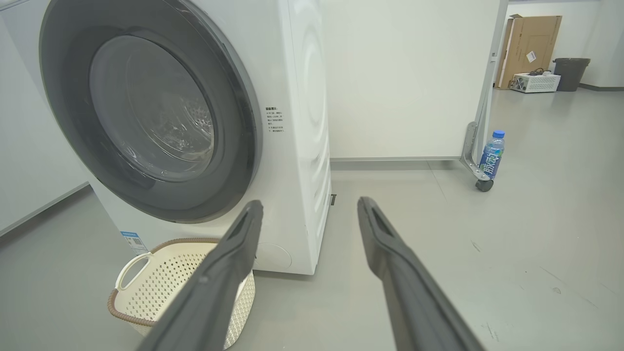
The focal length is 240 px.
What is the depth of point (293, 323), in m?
0.548
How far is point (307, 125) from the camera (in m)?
0.520
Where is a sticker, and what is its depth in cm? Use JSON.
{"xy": [274, 113], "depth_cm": 42.7}
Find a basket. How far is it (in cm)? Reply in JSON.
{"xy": [139, 300], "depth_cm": 55.5}
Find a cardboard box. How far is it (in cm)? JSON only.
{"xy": [532, 32], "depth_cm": 214.1}
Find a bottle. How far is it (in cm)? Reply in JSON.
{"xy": [495, 146], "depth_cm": 95.5}
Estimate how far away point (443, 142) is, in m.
1.048
